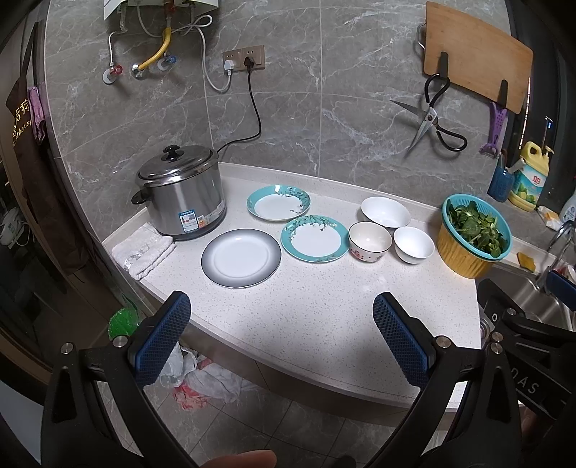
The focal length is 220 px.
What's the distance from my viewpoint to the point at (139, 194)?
Approx. 55.3 cm.

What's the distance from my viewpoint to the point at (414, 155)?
Approx. 61.2 cm.

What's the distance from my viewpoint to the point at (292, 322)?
Approx. 45.9 cm.

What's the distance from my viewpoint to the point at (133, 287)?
Approx. 72.4 cm.

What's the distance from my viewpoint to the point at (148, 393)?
Approx. 93.6 cm.

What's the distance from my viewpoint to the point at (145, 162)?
Approx. 65.3 cm.

